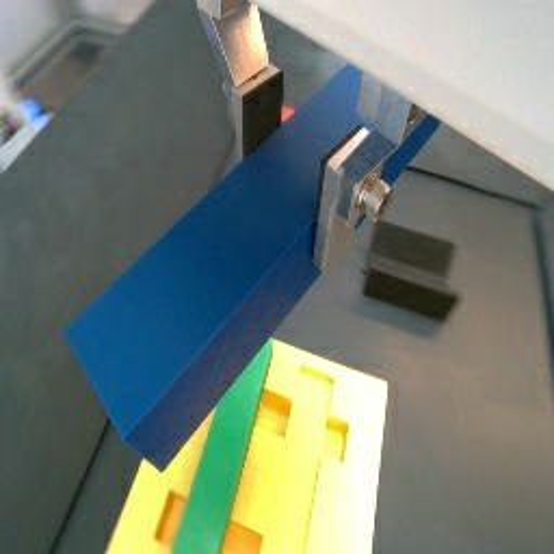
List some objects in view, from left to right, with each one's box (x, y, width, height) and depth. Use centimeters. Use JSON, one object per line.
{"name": "yellow board with slots", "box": [108, 340, 279, 214], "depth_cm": 34.3}
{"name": "green bar", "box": [173, 342, 100, 212], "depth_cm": 31.1}
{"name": "black plastic block", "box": [364, 223, 95, 97], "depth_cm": 51.1}

